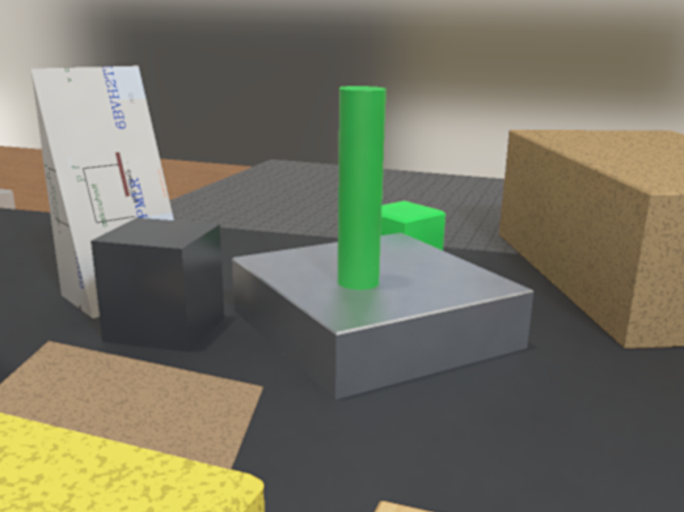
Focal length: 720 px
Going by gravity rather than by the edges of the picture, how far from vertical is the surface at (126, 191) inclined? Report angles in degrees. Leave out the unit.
19
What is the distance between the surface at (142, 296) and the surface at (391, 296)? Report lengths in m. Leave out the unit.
0.082
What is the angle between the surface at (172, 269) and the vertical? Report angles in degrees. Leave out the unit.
0
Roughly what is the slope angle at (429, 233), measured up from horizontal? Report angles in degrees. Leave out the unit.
90
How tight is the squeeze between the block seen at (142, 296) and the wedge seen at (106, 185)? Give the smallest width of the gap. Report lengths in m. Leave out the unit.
0.004
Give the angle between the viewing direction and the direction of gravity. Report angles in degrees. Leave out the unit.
72
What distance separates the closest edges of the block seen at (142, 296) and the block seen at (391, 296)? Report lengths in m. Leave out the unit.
0.006
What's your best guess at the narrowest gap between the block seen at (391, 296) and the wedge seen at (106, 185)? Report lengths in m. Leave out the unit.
0.027
